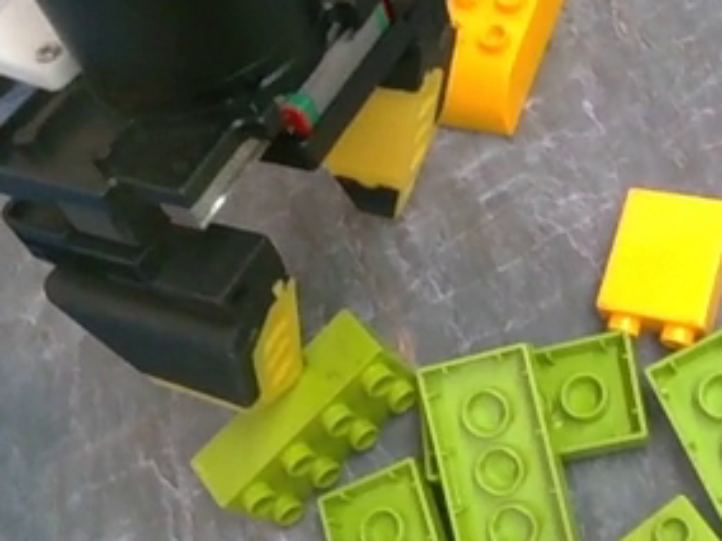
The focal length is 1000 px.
When the point at x=715, y=95 and the point at x=16, y=295 are compared by distance to the camera, the closer is the point at x=715, y=95.
The point at x=374, y=374 lies at roughly 29.0 centimetres from the camera.
Straight-line distance, the point at x=715, y=95 to the point at x=374, y=361: 13.5 centimetres.
